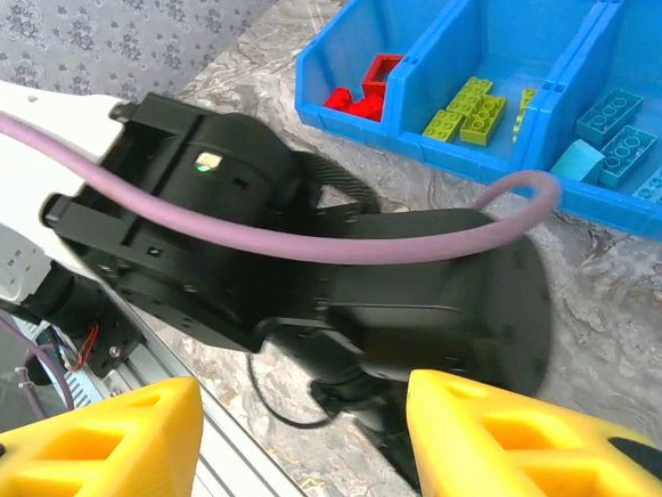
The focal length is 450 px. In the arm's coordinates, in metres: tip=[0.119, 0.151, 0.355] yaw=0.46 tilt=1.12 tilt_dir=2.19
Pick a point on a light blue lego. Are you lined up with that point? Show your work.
Light blue lego: at (579, 164)
Where the gripper would land, going straight down: below the image
Error right in the image ≈ 0.194 m
Error up in the image ≈ 0.278 m
Image right, in the arm's axes = (cos(yaw), sin(yaw)) = (cos(0.46), sin(0.46)) = (0.896, 0.444)
Image up, in the arm's axes = (-sin(yaw), cos(yaw)) = (-0.444, 0.896)
Move = error right · image right + error up · image up = 0.194 · (0.896, 0.444) + 0.278 · (-0.444, 0.896) = (0.050, 0.335) m
Target = tip + move = (0.119, 0.151) + (0.050, 0.335) = (0.169, 0.486) m
Distance to move = √(0.050² + 0.335²) = 0.339 m
Lined up (within 0.02 m)? 0.339 ≥ 0.02, so no
